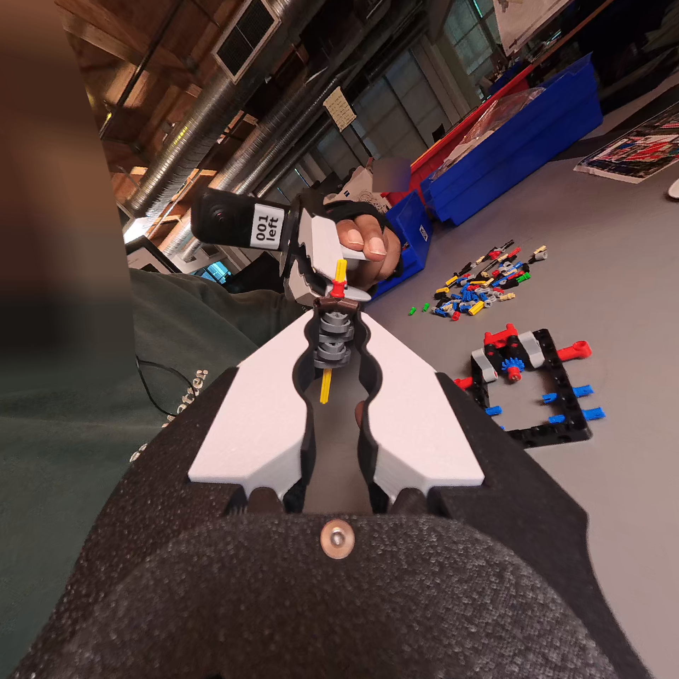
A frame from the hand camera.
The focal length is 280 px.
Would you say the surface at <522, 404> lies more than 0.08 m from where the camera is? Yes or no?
yes
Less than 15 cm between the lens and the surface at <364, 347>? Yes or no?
yes
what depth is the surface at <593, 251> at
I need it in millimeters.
~249 mm
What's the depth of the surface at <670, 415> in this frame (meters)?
~0.130 m
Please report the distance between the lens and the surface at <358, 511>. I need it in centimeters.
~20.6 cm
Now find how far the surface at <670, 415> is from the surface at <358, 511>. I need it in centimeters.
~18.1 cm
